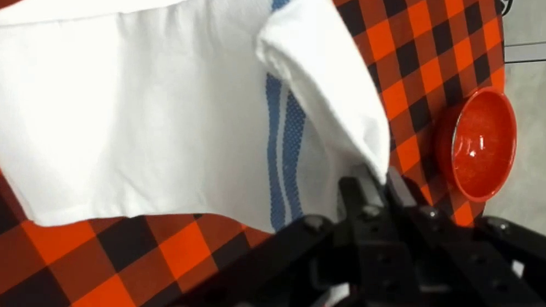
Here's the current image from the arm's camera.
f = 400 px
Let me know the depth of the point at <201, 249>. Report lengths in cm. 40.4
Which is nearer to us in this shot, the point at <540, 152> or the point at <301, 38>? point at <301, 38>
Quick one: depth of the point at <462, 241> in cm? 10.5
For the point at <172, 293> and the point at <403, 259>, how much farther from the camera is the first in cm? 29.7
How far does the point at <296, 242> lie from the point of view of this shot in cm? 11.2
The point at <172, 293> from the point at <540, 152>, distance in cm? 254.3
